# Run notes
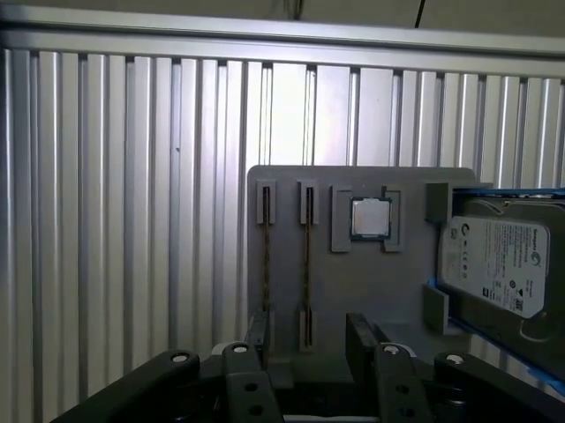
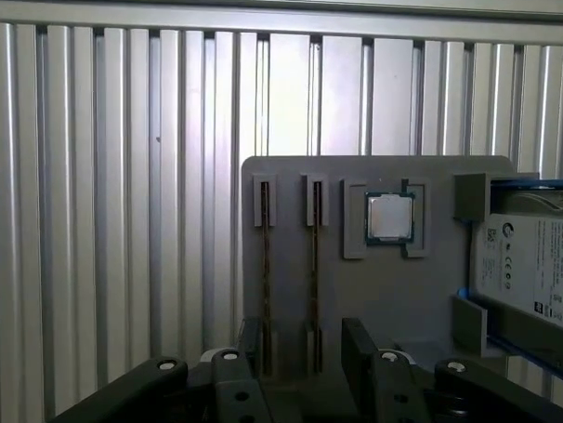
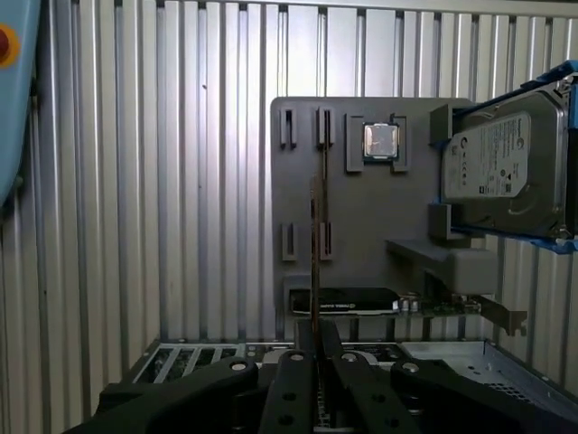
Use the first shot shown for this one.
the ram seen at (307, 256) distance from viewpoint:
12.1 inches.
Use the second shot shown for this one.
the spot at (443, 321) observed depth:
11.1 inches.
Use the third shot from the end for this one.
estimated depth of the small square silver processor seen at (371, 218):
11.8 inches.
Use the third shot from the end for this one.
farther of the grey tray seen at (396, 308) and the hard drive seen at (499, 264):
The grey tray.
